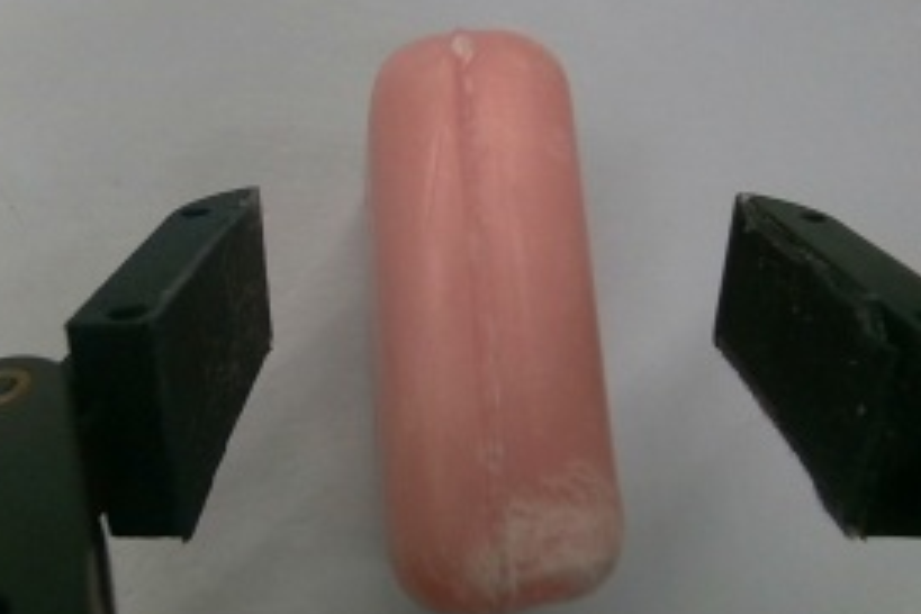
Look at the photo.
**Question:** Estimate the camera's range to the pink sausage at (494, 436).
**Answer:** approx. 8.9 centimeters

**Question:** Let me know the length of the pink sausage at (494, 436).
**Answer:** approx. 7.6 centimeters

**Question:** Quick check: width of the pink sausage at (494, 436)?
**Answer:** approx. 2.9 centimeters

